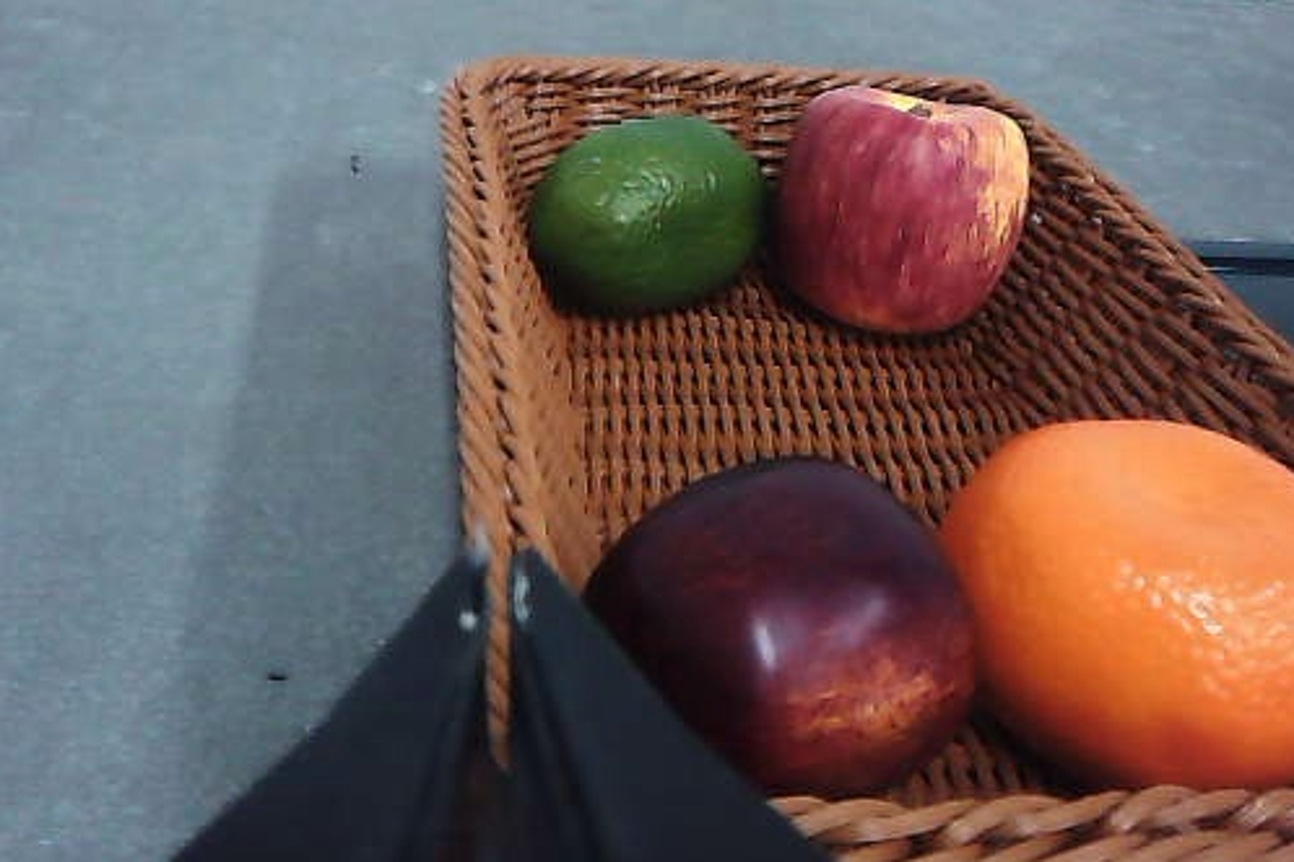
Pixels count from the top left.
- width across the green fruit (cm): 7.1
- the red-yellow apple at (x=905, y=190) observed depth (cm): 32.8
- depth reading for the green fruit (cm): 33.4
